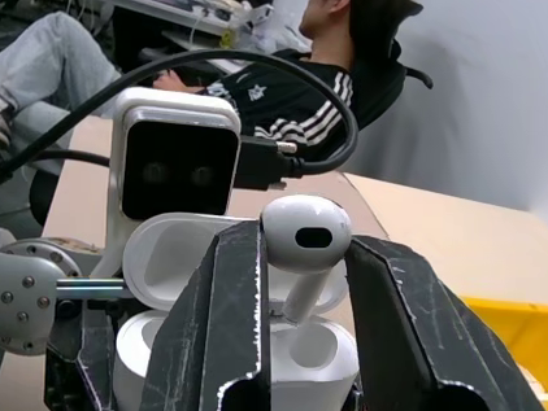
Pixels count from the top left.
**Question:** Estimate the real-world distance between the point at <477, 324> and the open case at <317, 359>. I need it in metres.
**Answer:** 0.073 metres

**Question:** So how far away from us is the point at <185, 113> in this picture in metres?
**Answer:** 0.186 metres

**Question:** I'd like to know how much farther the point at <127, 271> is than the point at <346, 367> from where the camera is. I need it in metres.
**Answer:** 0.022 metres

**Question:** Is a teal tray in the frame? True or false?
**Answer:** false

